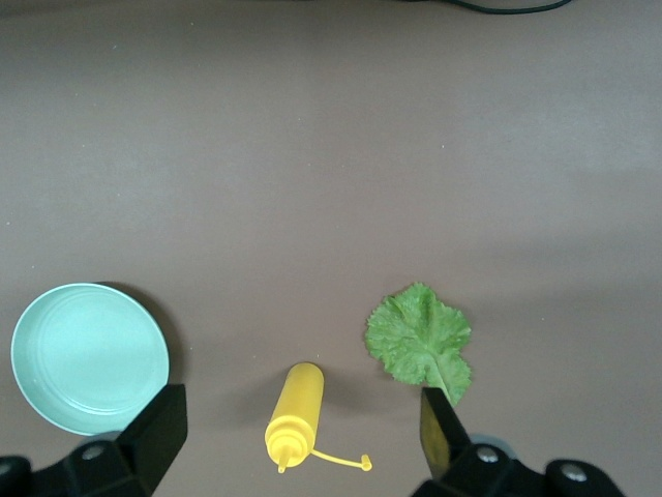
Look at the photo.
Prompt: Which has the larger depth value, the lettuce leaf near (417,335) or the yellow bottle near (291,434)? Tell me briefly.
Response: The lettuce leaf is further away.

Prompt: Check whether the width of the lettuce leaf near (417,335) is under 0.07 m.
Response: No.

